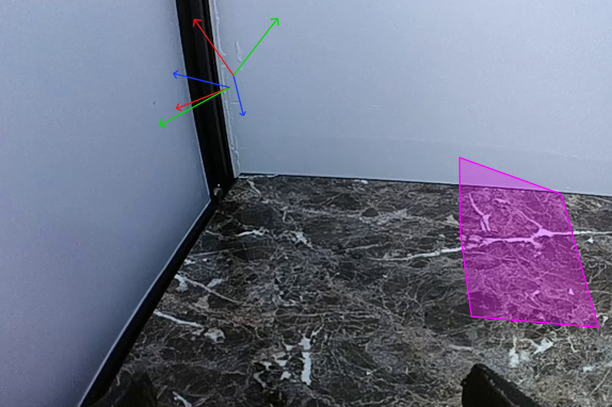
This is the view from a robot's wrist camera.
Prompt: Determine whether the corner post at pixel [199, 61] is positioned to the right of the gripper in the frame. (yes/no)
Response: no

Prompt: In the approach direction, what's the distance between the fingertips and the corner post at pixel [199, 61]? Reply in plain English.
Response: 37.4 centimeters along the approach axis.

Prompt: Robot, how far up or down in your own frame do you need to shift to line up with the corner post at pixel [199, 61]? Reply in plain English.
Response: About 7.5 centimeters up.

